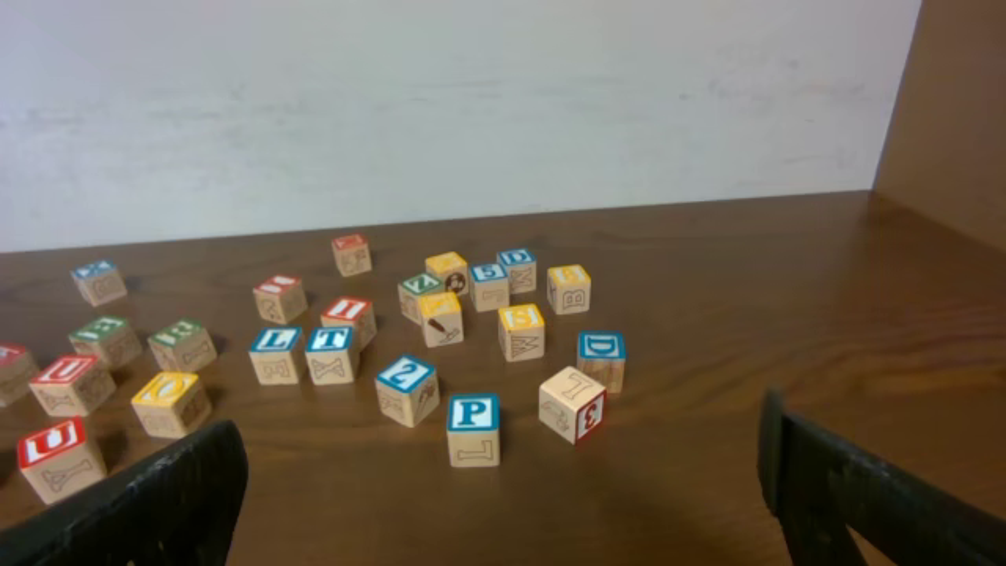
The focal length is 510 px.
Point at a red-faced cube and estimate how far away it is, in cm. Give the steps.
Position in the image: (74, 385)
Edge pixels: (55, 363), (91, 411)
Size in pixels = √((91 − 55)² + (411 − 363)²) = 60 px
Physical size ≈ 4.2 cm
Distance = focal length × physical size ÷ size in pixels = 510 × 4.2 ÷ 60 = 35.7 cm
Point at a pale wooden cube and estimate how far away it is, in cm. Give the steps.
Position in the image: (406, 382)
Edge pixels: (383, 413), (431, 366)
Size in pixels = √((431 − 383)² + (413 − 366)²) = 67 px
Physical size ≈ 4.6 cm
Distance = focal length × physical size ÷ size in pixels = 510 × 4.6 ÷ 67 = 35.0 cm
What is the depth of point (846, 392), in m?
0.34
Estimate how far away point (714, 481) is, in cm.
28.8
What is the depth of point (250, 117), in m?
0.54
